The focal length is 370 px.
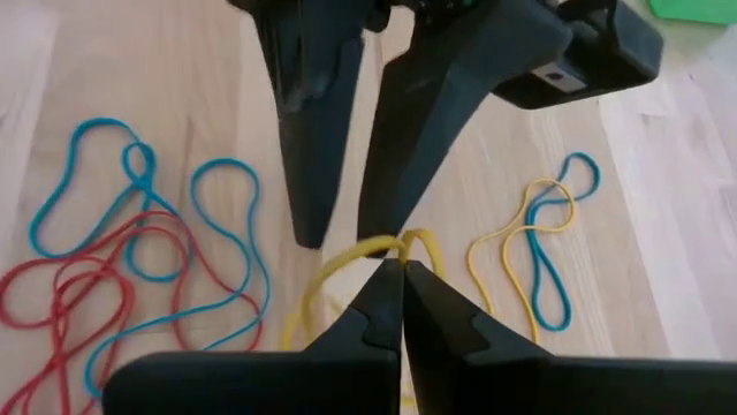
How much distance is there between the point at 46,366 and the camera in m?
0.155

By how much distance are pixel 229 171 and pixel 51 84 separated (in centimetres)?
9.9

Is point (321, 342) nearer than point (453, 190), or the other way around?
point (321, 342)

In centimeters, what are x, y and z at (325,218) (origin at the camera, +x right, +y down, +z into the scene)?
(-1.1, 0.2, 9.6)

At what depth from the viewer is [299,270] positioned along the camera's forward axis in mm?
198

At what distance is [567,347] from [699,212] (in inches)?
7.26

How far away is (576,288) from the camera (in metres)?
0.245

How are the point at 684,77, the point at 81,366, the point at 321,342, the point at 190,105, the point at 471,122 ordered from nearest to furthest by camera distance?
the point at 321,342, the point at 81,366, the point at 190,105, the point at 471,122, the point at 684,77

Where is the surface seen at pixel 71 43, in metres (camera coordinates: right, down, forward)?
(-0.161, -0.090, 0.200)

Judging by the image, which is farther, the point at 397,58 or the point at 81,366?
the point at 81,366

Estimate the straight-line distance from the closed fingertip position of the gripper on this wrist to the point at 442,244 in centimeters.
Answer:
12.3

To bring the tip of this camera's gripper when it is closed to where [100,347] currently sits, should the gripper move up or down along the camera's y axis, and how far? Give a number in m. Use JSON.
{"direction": "down", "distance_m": 0.042}

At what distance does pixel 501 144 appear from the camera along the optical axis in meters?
0.265

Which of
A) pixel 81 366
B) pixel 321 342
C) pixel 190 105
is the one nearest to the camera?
pixel 321 342

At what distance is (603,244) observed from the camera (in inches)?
10.36

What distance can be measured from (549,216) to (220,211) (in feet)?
0.696

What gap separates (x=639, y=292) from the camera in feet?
0.851

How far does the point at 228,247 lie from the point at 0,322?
3.69 inches

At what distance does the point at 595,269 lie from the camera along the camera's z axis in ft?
0.835

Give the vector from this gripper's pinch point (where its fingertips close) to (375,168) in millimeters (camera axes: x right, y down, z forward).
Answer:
(-9, -31, 10)

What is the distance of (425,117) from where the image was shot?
4.13 inches

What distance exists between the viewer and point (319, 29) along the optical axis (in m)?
0.088

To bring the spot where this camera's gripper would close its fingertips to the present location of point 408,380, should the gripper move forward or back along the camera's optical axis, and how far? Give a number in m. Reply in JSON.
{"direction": "forward", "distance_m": 0.087}

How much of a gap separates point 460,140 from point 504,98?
89 millimetres

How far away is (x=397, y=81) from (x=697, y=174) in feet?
1.089

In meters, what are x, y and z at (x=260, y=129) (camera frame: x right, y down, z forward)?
(-0.063, -0.046, 0.216)

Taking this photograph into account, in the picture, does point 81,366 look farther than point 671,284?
No
